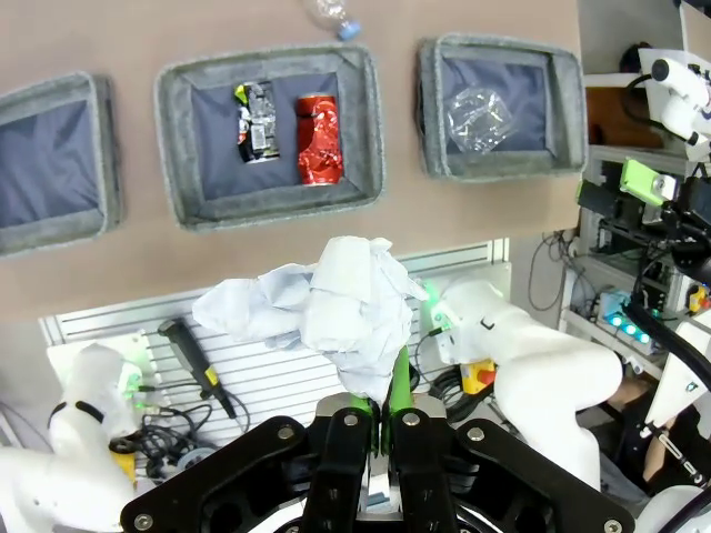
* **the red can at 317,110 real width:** 5.5 cm
